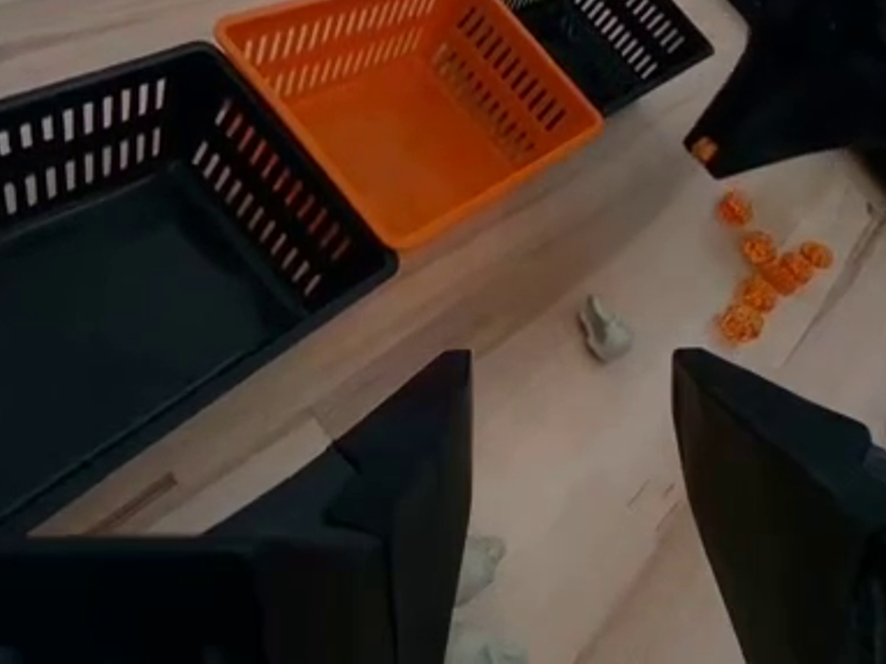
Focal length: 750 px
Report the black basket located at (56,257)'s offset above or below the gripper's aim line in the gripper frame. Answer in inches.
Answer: The up/down offset of the black basket located at (56,257) from the tool axis, in the gripper's own frame, is 1.4 in down.
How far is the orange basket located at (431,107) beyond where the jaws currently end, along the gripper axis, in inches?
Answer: In the pointing direction, the distance still to close between the jaws and the orange basket located at (431,107) is 12.0 in.
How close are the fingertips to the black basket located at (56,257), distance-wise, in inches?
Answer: From the end effector fingertips to the black basket located at (56,257) it is 9.1 in.
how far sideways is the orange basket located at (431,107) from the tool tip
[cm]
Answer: The horizontal offset in the image from the tool tip to the orange basket located at (431,107) is 5.7 cm left.
